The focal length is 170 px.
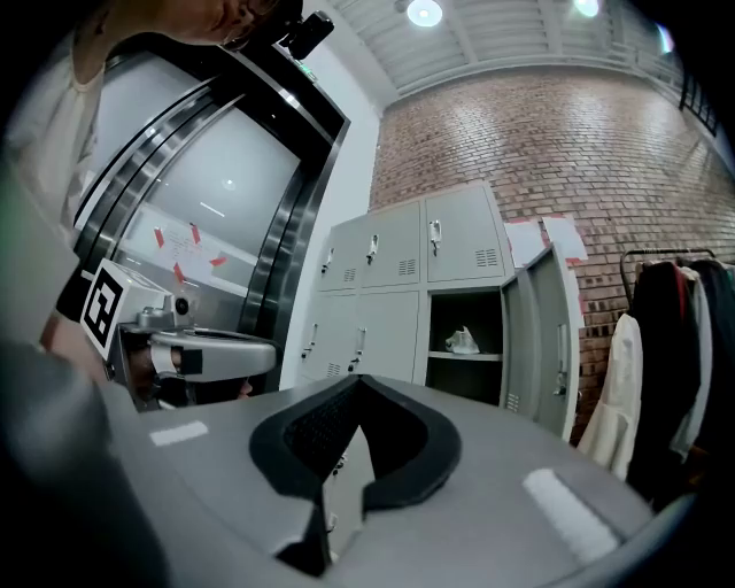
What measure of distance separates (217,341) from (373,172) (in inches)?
82.07

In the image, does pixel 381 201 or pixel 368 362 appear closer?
pixel 368 362

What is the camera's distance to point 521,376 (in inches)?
12.48

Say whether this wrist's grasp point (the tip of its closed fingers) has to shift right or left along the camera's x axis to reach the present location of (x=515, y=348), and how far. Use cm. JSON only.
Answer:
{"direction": "right", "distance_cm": 40.6}

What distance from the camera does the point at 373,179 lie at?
1650mm

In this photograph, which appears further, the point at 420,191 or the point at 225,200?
the point at 420,191

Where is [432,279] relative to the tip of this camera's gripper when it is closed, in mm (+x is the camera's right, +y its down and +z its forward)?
(239, -96, 494)

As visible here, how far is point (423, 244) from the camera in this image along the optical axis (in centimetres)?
66.5

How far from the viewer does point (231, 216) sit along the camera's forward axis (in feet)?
2.54

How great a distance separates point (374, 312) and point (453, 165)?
4.654 feet

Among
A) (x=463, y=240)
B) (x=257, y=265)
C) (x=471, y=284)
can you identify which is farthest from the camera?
(x=257, y=265)

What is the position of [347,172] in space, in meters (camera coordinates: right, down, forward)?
(-0.175, -1.016, 1.309)

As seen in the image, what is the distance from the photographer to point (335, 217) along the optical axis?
1148 millimetres

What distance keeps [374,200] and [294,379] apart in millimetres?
1563

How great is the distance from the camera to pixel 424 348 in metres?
0.54

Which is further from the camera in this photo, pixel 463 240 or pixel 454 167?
pixel 454 167

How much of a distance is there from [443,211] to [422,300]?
391mm

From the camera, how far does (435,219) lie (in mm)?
666

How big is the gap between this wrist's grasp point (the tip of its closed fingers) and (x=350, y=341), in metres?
0.62

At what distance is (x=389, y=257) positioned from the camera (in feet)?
2.40

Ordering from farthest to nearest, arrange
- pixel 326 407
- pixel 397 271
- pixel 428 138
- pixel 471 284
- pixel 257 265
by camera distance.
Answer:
pixel 428 138 → pixel 257 265 → pixel 397 271 → pixel 471 284 → pixel 326 407

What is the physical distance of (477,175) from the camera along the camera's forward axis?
3.421 feet

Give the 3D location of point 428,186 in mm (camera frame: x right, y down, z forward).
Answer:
(498, -858, 1248)

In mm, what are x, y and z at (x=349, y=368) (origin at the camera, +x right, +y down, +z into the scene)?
(-70, 294, 632)

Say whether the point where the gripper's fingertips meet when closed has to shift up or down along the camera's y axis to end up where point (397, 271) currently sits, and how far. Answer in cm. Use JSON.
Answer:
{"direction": "up", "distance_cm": 13.4}

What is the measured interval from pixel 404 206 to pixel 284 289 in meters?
0.71

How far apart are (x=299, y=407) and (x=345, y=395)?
0.107 ft
